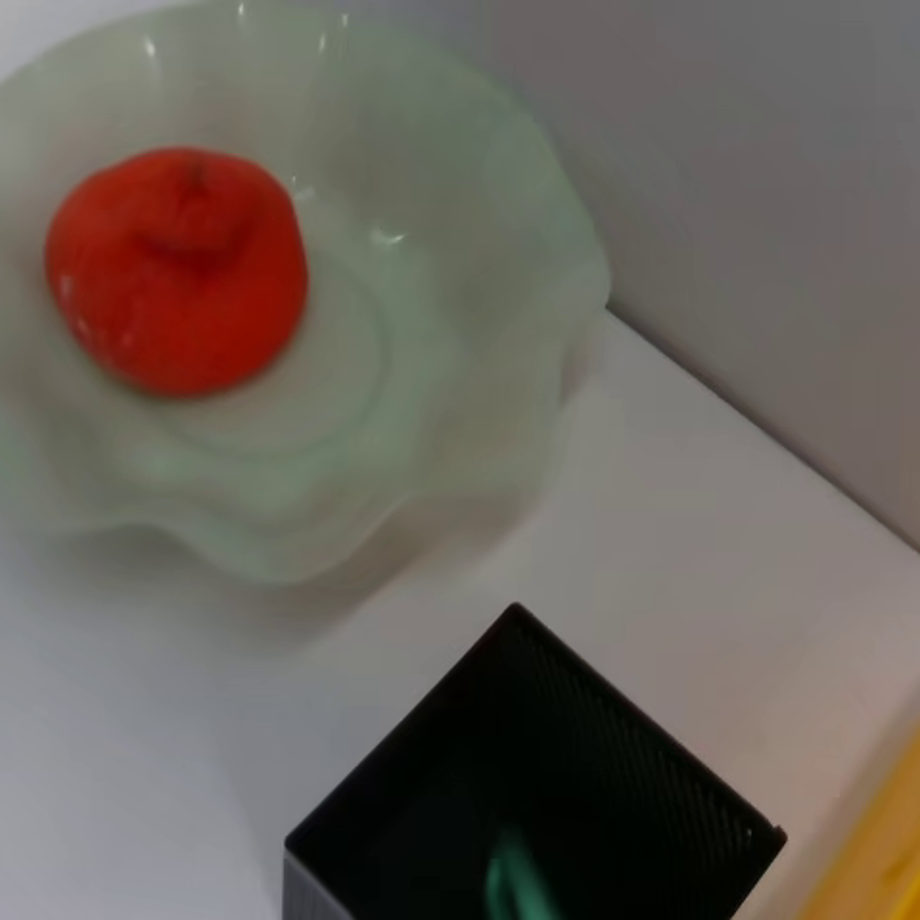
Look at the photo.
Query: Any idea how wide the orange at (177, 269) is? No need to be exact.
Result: 82 mm
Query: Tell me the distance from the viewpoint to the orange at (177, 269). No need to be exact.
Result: 359 mm
